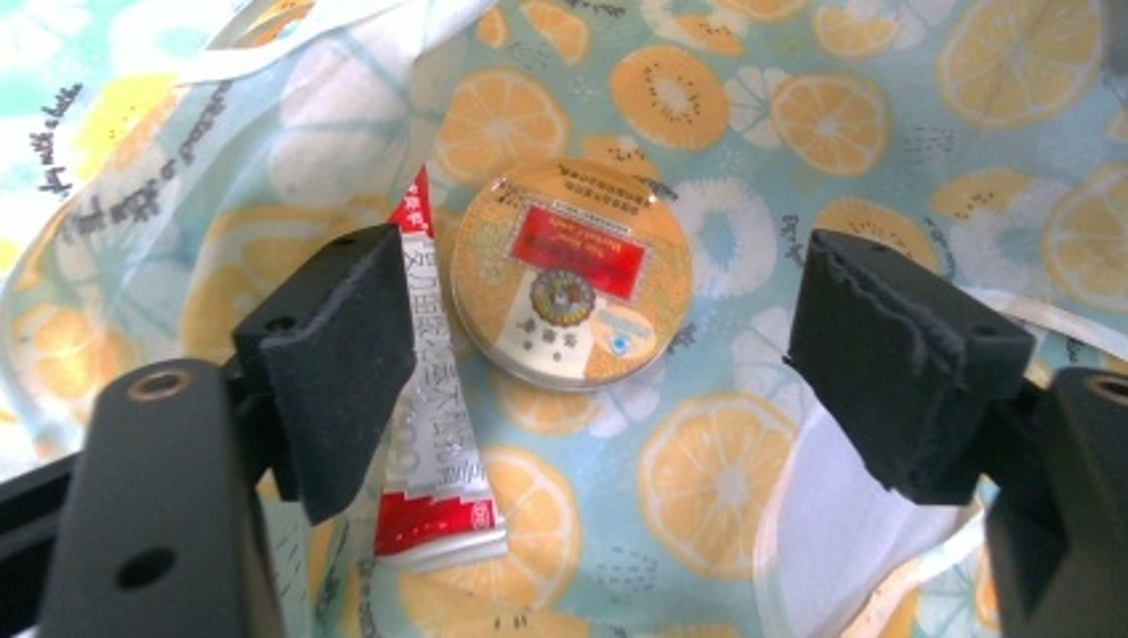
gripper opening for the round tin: 6.9 cm
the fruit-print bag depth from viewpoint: 22.8 cm
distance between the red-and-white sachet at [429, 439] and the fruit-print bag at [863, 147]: 19.9 cm
